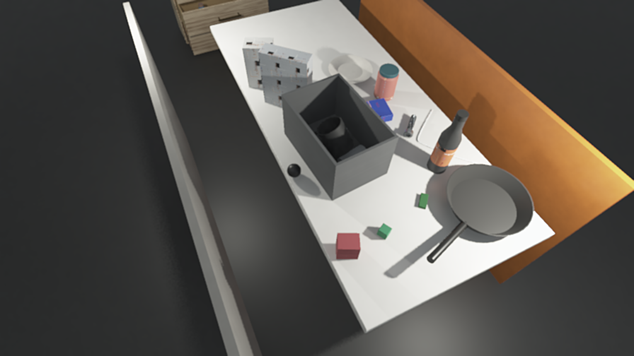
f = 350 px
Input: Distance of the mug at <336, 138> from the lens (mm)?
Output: Along the camera's viewing axis, the mug at <336, 138> is 1019mm out.
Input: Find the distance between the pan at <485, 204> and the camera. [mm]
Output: From where the picture was taken, the pan at <485, 204> is about 1026mm away.
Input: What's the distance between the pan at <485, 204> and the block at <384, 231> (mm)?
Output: The block at <384, 231> lies at a distance from the pan at <485, 204> of about 328mm.
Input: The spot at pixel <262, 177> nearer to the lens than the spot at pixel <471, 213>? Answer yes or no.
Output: no
